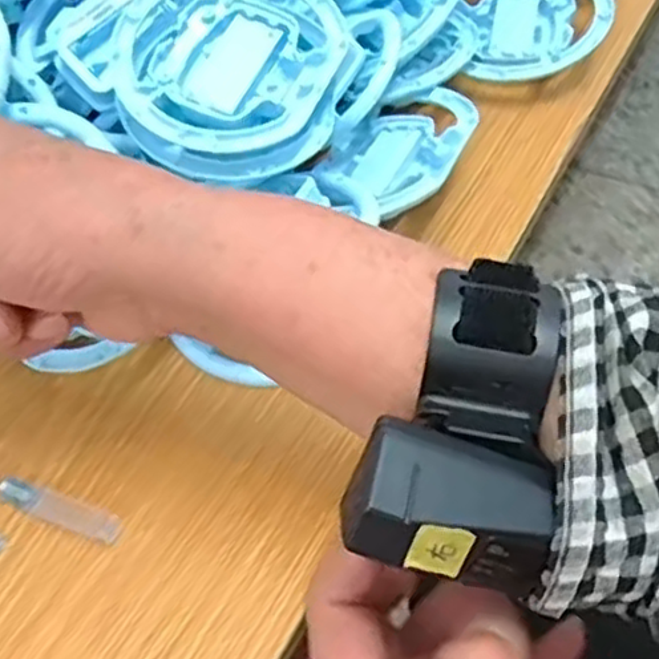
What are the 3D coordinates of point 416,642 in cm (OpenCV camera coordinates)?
(2.9, 10.5, 28.8)

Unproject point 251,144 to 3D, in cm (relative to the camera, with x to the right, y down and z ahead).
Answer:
(-3.4, -8.1, 37.4)

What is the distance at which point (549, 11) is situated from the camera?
515 millimetres

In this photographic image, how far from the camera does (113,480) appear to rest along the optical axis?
1.131ft

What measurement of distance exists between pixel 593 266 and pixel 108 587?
123.5cm

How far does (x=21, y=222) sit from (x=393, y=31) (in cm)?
25.2

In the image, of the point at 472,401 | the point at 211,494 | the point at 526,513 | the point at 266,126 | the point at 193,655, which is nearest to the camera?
the point at 526,513

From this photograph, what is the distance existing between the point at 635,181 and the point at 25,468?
1380mm

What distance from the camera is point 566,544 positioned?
0.21 metres

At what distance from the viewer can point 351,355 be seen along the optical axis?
248mm

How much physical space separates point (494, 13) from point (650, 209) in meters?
1.05

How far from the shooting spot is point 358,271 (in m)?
0.25

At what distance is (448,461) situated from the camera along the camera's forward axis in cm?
21.9

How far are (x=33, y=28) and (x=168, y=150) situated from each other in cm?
11.6

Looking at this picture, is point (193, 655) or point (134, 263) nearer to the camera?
point (134, 263)

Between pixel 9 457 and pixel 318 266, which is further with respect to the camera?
pixel 9 457

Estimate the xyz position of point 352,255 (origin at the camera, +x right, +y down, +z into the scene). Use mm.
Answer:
(7, -21, 249)

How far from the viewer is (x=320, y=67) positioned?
38.8cm

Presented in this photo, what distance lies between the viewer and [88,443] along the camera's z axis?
14.09 inches

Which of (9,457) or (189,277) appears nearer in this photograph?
(189,277)

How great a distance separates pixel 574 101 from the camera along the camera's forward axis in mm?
497

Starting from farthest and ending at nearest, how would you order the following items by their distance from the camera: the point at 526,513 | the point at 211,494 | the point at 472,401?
the point at 211,494, the point at 472,401, the point at 526,513

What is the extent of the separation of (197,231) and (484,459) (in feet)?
0.35
